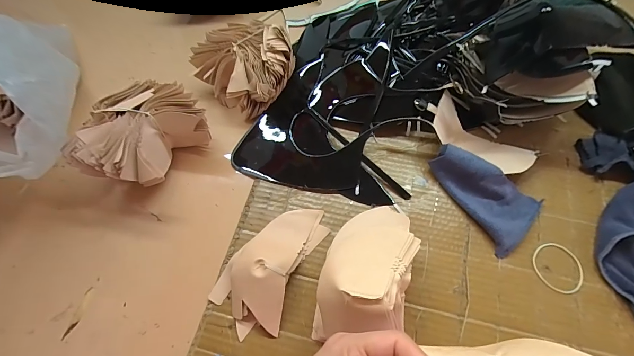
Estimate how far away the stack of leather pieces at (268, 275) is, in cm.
35.6
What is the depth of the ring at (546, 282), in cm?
35.4
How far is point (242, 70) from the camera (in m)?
0.428
